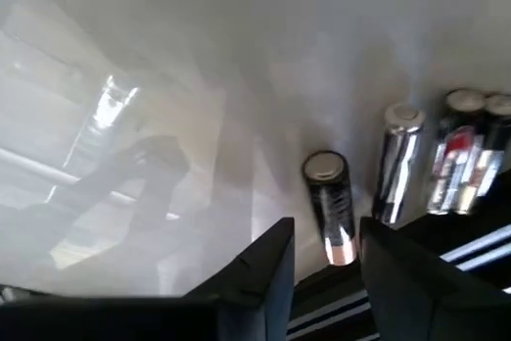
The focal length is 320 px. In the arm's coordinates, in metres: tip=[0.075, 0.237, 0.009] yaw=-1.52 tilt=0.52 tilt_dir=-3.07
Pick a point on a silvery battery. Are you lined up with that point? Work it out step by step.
Silvery battery: pixel (398, 162)
Going straight down, the gripper lands at: (330, 221)
Error right in the picture ~ 0.018 m
Error up in the picture ~ 0.025 m
Picture right, in the arm's axes = (cos(yaw), sin(yaw)) = (cos(-1.52), sin(-1.52)) = (0.051, -0.999)
Picture up, in the arm's axes = (-sin(yaw), cos(yaw)) = (0.999, 0.051)
Move = error right * picture right + error up * picture up = 0.018 * (0.051, -0.999) + 0.025 * (0.999, 0.051) = (0.026, -0.017) m
New position = tip + move = (0.075, 0.237) + (0.026, -0.017) = (0.101, 0.220) m
Length of the move = sqrt(0.026**2 + (-0.017)**2) = 0.031 m
Lined up (within 0.02 m)? 0.031 >= 0.02, so no
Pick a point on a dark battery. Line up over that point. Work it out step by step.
Dark battery: pixel (328, 200)
Going straight down, the gripper lands at: (330, 221)
Error right in the picture ~ -0.001 m
Error up in the picture ~ 0.010 m
Picture right, in the arm's axes = (cos(yaw), sin(yaw)) = (cos(-1.52), sin(-1.52)) = (0.051, -0.999)
Picture up, in the arm's axes = (-sin(yaw), cos(yaw)) = (0.999, 0.051)
Move = error right * picture right + error up * picture up = -0.001 * (0.051, -0.999) + 0.010 * (0.999, 0.051) = (0.010, 0.002) m
New position = tip + move = (0.075, 0.237) + (0.010, 0.002) = (0.085, 0.239) m
Length of the move = sqrt(0.010**2 + 0.002**2) = 0.010 m
Lined up to begin with (within 0.02 m)? 0.010 < 0.02, so yes
